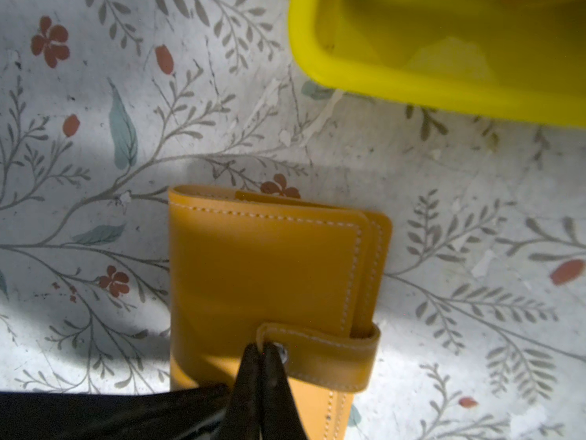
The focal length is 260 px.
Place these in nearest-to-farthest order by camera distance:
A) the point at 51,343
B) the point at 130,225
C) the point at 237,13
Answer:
the point at 237,13, the point at 130,225, the point at 51,343

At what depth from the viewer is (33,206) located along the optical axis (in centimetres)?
10.9

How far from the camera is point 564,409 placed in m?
0.118

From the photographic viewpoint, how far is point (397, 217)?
0.101 metres

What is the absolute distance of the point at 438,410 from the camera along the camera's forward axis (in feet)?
0.402

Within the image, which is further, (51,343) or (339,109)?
(51,343)

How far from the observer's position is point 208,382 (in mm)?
105

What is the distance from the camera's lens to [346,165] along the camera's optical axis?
3.82 inches

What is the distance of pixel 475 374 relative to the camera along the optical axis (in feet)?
0.382

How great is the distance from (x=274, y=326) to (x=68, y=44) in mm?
127

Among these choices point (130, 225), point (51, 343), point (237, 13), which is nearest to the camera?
point (237, 13)

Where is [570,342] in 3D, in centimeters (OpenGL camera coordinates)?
(10.0, -4.1, -11.0)

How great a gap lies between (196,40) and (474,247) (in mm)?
121

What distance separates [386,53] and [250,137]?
5.1 cm

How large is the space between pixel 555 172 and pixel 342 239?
7.1 cm

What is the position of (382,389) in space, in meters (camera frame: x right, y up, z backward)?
(0.038, -0.068, -0.122)

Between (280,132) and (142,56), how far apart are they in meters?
0.058

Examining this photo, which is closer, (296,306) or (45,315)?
(296,306)

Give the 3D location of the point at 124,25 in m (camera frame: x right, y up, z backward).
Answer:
(-0.062, 0.067, -0.088)

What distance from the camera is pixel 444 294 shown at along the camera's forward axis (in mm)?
108

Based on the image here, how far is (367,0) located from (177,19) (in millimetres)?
63

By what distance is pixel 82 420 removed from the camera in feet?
0.243
